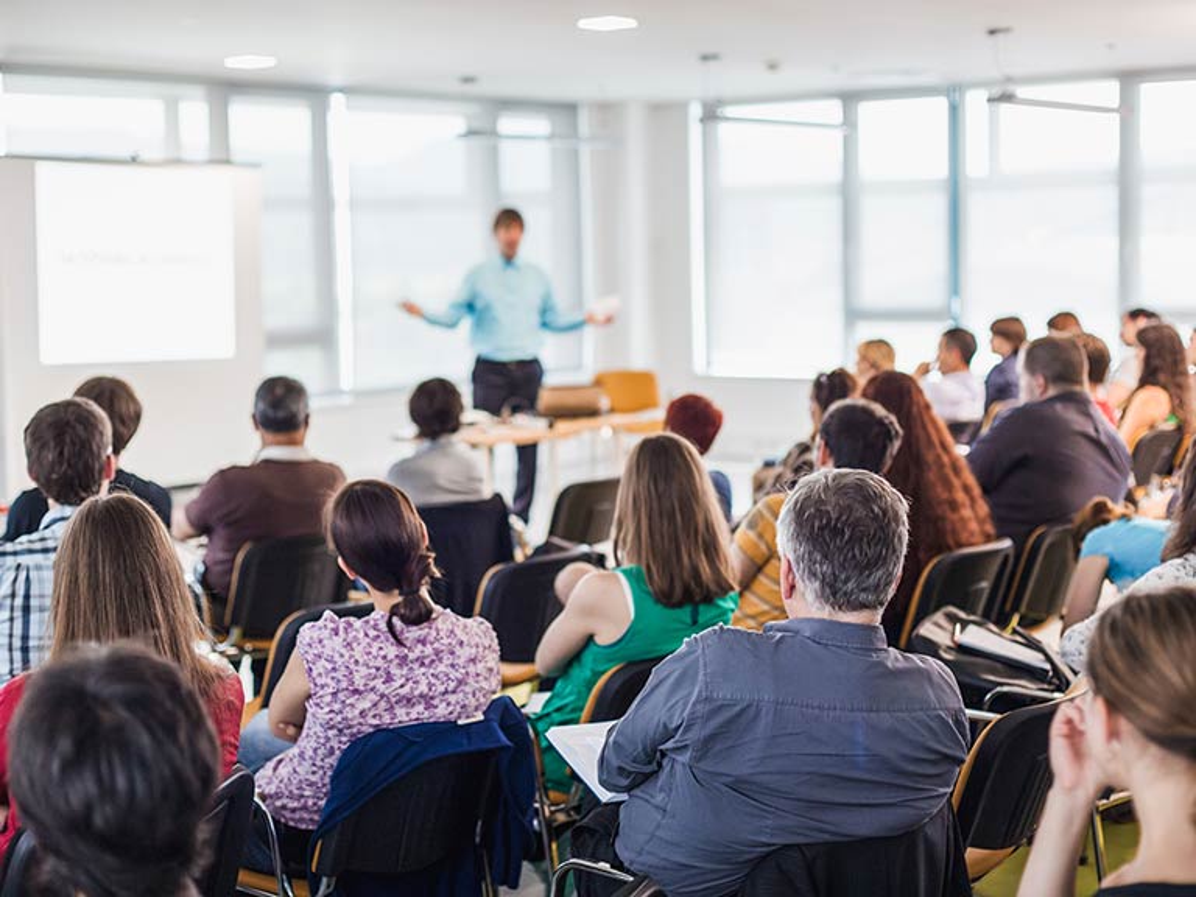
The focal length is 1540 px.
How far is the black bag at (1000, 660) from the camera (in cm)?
358.0
